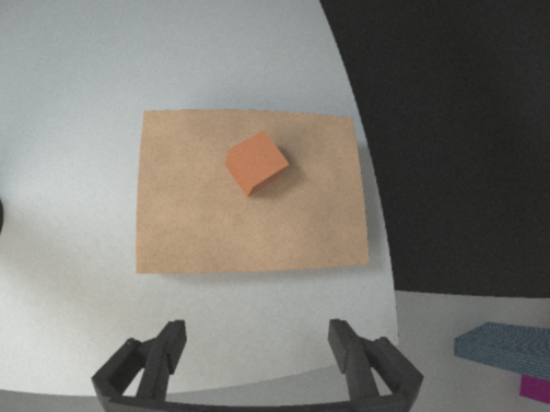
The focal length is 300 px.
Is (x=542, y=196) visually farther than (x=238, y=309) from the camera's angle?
Yes

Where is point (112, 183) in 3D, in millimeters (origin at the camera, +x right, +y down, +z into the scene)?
(-206, -32, 340)

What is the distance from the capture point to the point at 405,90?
74.5 centimetres

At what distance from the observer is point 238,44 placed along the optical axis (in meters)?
0.421

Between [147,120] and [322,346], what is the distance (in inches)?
13.35

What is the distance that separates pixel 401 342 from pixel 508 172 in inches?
44.19

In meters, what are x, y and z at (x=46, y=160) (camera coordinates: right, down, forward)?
(-0.313, -0.069, 0.325)

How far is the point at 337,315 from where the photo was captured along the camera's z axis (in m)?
0.366

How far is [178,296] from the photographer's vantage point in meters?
0.330

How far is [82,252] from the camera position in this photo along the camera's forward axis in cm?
31.5

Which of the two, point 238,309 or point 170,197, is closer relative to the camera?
point 170,197

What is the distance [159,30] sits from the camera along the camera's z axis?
401mm

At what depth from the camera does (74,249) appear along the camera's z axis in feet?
1.027

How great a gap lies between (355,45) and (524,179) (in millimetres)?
745

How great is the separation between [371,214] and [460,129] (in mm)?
385

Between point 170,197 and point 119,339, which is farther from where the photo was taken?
point 119,339

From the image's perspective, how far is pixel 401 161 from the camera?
81.6 cm

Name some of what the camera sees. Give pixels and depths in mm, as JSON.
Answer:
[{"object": "block", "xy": [255, 163], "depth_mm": 251}, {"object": "box", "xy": [262, 224], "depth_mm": 281}]
